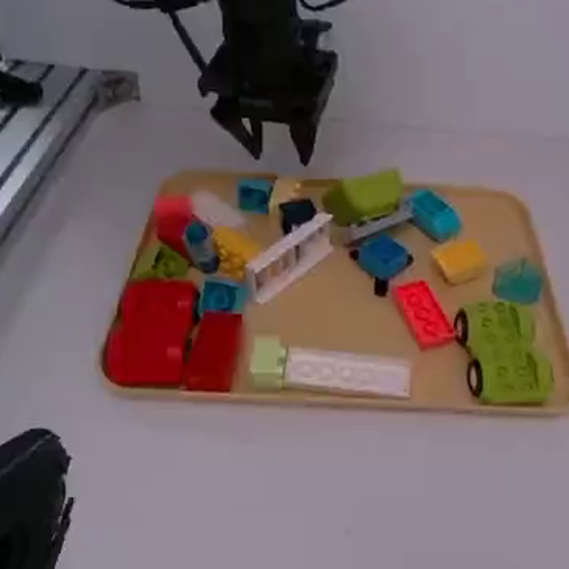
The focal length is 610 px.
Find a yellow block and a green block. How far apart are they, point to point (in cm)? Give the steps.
Yellow block: pixel (459, 259), depth ≈ 56.1 cm
Green block: pixel (370, 197), depth ≈ 56.1 cm
Offset across the image ≈ 9.9 cm
Depth offset = 56.1 − 56.1 = 0.0 cm
Total distance = √(offset across the image² + depth offset²) = √(9.9² + 0.0²) = 9.9 cm
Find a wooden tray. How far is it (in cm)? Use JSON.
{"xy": [300, 315], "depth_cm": 52.3}
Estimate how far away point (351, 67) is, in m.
0.713
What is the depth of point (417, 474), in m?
0.432
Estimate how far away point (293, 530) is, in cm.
39.7
